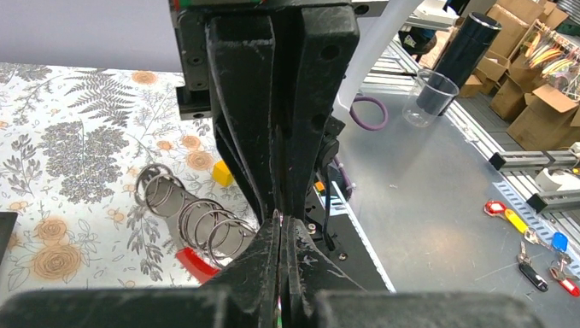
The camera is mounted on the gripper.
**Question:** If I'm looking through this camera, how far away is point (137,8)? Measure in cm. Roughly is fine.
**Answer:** 60 centimeters

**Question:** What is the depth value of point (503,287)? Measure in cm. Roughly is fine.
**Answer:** 50 centimeters

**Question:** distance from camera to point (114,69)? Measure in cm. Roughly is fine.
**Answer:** 63 centimeters

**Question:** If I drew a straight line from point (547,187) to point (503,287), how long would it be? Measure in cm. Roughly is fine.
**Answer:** 33 centimeters

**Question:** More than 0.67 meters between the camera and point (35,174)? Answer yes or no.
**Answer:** no

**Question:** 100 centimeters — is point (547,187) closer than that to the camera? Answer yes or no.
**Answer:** yes

